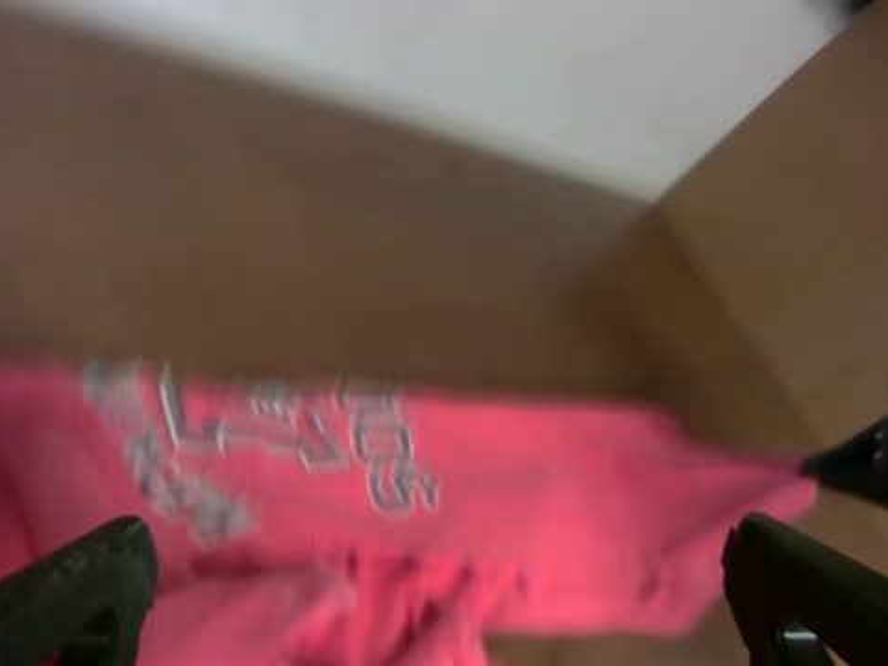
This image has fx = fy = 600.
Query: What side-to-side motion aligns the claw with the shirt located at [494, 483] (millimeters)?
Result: right: 35 mm
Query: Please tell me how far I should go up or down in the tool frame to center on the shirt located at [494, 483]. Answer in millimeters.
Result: down: 202 mm
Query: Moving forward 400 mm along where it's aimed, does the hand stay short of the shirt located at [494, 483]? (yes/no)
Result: no
